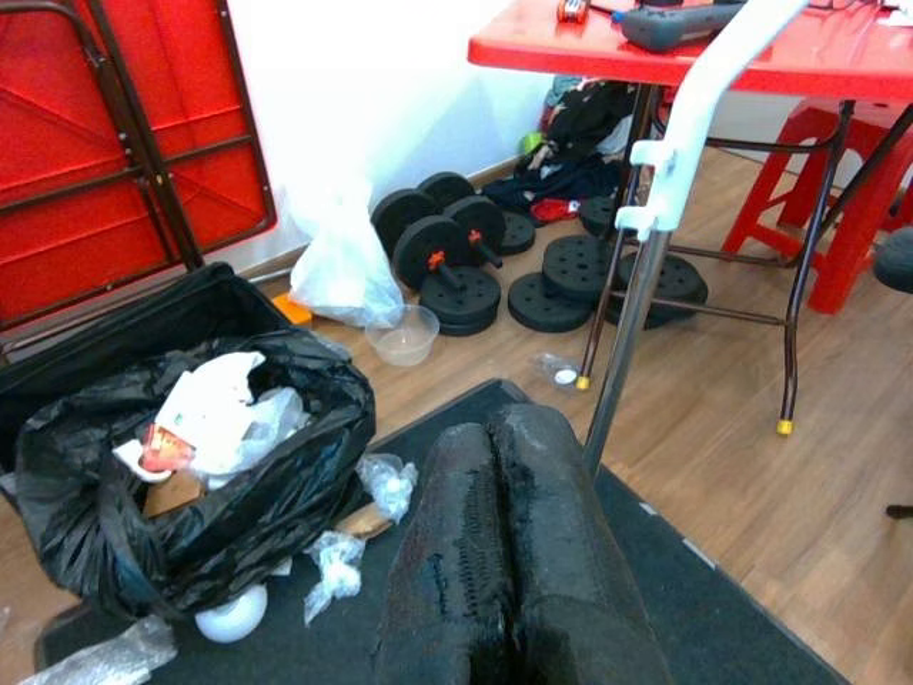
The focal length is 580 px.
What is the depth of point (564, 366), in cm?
131.7
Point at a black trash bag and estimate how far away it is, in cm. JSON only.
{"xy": [173, 564], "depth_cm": 81.1}
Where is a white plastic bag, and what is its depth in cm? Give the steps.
Pixel: (340, 277)
Edge pixels: (317, 197), (354, 324)
Size in the image = √((354 - 317)² + (324 - 197)²) = 132 px
Actual size ≈ 31.4 cm
Depth = focal length × actual size / size in the image = 580 × 31.4 / 132 = 138.0 cm
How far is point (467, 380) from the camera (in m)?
1.303
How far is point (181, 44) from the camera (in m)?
1.085
